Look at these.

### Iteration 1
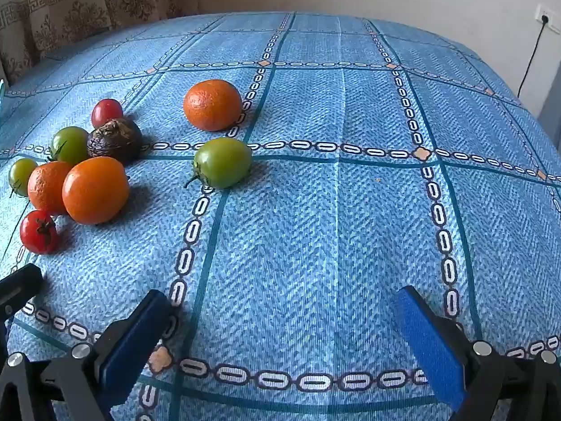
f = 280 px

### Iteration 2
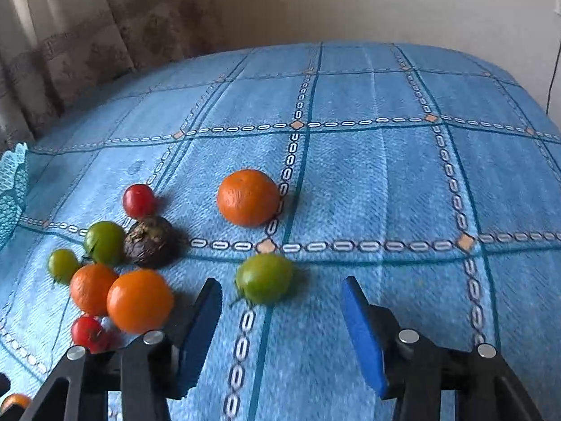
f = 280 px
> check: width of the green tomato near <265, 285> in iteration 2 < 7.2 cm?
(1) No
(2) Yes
(2)
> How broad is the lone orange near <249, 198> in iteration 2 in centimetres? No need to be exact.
4 cm
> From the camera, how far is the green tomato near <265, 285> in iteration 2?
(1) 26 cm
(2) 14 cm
(2)
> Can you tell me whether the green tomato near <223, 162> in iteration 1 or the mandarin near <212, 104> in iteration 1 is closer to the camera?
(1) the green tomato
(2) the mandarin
(1)
